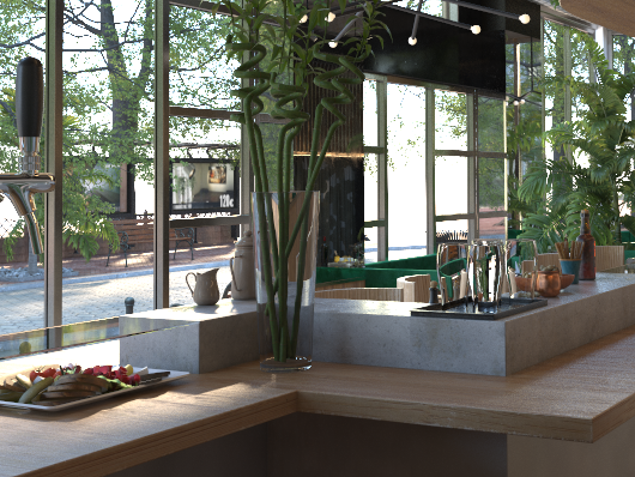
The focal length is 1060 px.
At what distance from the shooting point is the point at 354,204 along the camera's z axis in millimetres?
9099

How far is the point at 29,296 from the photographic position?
6.91m

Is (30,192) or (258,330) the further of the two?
(258,330)

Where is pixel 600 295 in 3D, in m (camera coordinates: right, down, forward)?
(0.97, 0.20, 3.61)

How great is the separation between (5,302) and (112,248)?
90cm

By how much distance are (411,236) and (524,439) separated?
25.4 feet

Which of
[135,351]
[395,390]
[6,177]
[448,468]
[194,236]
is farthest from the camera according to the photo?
[194,236]

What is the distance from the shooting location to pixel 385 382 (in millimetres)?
2937

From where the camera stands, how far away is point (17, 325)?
6.85 m

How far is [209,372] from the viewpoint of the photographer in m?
3.20

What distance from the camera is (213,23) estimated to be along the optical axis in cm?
823

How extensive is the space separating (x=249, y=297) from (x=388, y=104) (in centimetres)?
693

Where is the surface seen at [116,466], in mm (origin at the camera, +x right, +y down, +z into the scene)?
(-411, 473, 2361)

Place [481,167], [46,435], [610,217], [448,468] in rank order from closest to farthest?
[46,435] → [448,468] → [610,217] → [481,167]

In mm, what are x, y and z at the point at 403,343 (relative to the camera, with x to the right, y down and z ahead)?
(254, 306, 3155)

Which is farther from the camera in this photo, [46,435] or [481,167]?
[481,167]

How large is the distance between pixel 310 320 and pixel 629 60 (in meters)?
13.0

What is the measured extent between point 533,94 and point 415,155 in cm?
225

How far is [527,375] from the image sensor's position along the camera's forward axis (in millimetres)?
2963

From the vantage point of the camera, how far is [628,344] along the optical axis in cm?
344

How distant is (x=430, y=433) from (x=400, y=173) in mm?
7590

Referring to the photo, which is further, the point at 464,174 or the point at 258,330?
the point at 464,174

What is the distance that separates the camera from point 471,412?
2.59 meters
